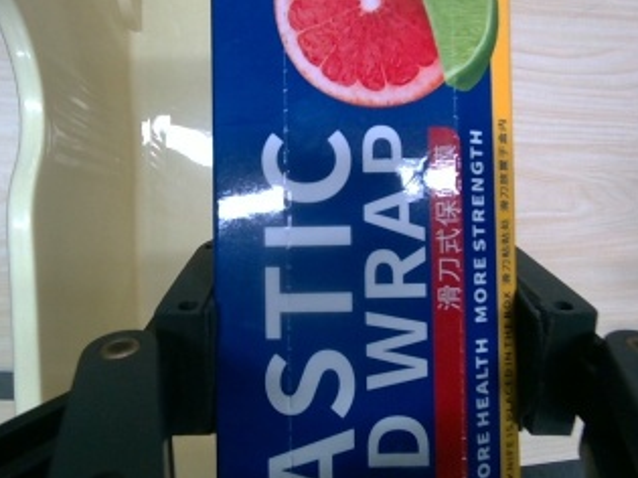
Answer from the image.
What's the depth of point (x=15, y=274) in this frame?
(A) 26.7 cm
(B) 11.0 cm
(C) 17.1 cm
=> C
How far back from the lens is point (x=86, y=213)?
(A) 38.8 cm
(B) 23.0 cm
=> B
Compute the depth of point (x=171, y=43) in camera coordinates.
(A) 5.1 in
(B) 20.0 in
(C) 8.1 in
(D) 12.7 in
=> D
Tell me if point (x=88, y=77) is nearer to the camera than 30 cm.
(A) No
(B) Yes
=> B
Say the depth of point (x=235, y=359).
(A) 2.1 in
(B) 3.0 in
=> B
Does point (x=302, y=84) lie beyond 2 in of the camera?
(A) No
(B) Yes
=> B
